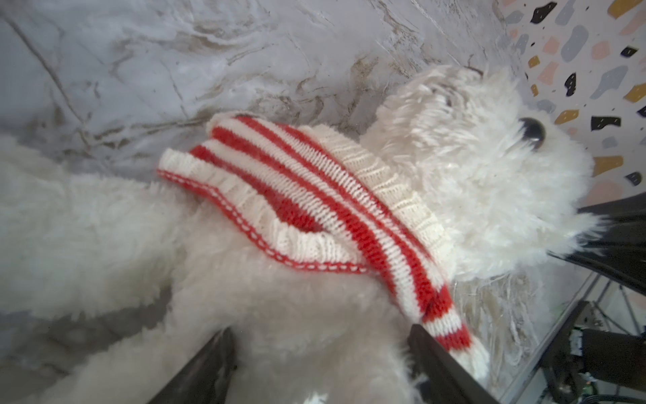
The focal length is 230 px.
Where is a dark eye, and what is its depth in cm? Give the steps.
Position in the image: (532, 127)
Edge pixels: (531, 117), (536, 149)
Apparent size = √((536 - 531)² + (149 - 117)²) = 32 px
True size ≈ 1.7 cm
Distance = focal length · true size / apparent size = 230 · 1.7 / 32 = 12.2 cm
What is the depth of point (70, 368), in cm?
11.6
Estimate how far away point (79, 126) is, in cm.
13.8
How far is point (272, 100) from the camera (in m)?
0.20
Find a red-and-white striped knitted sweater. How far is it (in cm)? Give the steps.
Position in the image: (313, 197)
Edge pixels: (320, 270), (383, 162)
Apparent size = √((383 - 320)² + (270 - 162)²) = 125 px
True size ≈ 6.0 cm
Distance = focal length · true size / apparent size = 230 · 6.0 / 125 = 11.0 cm
